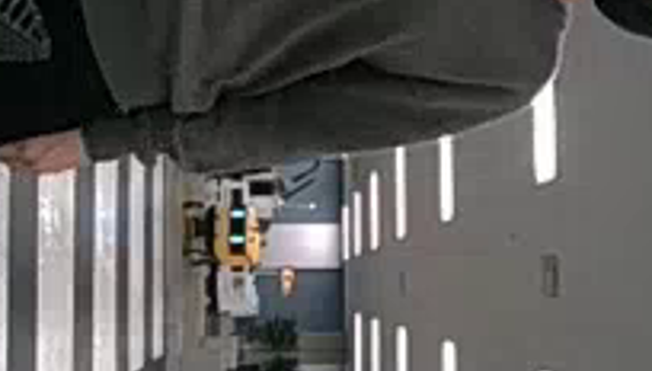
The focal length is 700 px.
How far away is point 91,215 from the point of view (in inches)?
152.11

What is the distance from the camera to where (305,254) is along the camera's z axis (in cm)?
1007.5

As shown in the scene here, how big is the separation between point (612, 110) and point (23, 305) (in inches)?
114.55

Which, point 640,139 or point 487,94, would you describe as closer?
point 487,94

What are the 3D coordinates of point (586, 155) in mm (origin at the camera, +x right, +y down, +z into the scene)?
(1395, -156, 3797)

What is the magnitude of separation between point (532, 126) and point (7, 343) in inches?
134.42

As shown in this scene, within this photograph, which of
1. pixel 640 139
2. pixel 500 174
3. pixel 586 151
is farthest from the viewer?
pixel 500 174

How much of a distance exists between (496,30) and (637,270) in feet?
9.091

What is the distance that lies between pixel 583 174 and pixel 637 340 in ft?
3.325

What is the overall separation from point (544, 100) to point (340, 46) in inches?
151.75

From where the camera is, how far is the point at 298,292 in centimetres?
1002.4

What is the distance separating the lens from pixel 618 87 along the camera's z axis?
3494 mm

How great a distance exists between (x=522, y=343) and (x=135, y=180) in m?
2.972

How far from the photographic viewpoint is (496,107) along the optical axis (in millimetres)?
904

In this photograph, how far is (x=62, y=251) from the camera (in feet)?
10.880

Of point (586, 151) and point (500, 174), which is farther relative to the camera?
point (500, 174)

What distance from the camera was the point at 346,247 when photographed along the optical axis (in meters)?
9.931

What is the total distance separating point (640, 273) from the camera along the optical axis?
125.42 inches

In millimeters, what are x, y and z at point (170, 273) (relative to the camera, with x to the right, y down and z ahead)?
(-1472, 838, 6491)

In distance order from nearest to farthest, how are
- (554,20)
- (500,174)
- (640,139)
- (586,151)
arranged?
(554,20) → (640,139) → (586,151) → (500,174)

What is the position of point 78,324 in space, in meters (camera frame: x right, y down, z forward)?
(-1.293, 0.725, 3.526)

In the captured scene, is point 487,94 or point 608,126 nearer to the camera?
point 487,94

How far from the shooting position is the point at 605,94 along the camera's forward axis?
11.952 ft
